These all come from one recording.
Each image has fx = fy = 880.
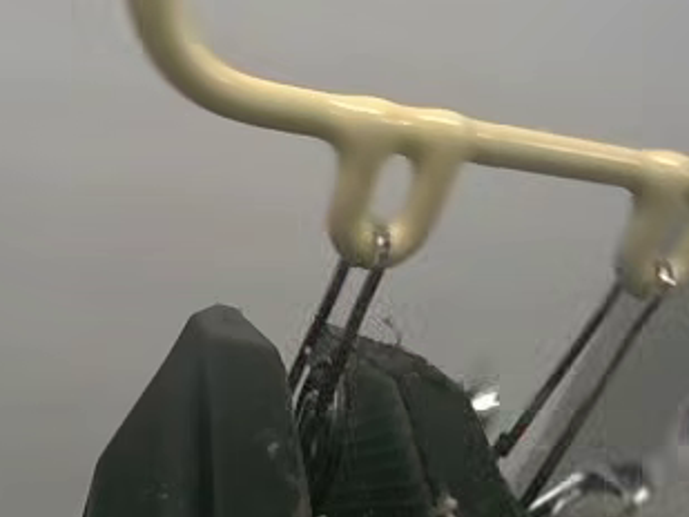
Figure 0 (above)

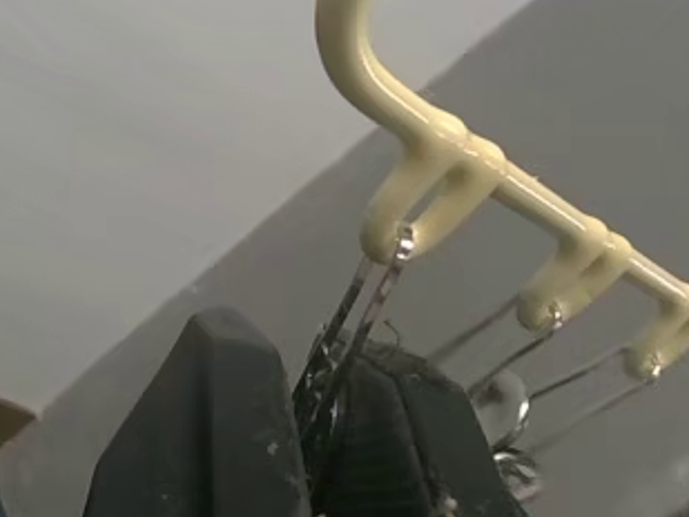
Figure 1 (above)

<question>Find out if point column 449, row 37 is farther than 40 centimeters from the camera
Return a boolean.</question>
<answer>true</answer>
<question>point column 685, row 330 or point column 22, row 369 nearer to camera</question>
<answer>point column 685, row 330</answer>
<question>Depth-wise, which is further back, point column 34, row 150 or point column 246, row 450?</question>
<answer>point column 34, row 150</answer>
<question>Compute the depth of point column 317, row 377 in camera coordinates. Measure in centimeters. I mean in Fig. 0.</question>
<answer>9.6 centimeters</answer>
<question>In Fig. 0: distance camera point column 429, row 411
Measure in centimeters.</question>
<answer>8.2 centimeters</answer>
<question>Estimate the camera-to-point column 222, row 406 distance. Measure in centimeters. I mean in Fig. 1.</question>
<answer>7.2 centimeters</answer>
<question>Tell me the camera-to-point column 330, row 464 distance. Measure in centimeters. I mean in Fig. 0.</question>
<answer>8.4 centimeters</answer>
